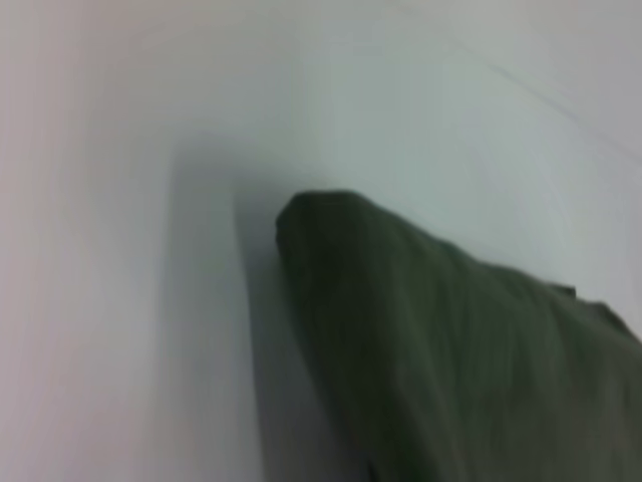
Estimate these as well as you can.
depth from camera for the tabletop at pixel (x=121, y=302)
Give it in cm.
I'd estimate 18.7 cm.

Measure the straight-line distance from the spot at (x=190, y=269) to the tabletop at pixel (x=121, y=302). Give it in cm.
Around 2.8 cm, point to point.

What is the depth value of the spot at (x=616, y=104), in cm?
Its depth is about 58.1 cm.

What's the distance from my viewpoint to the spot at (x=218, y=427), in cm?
The depth is 19.8 cm.

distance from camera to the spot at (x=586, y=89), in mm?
Depth: 533 mm.

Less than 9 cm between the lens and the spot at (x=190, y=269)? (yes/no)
no

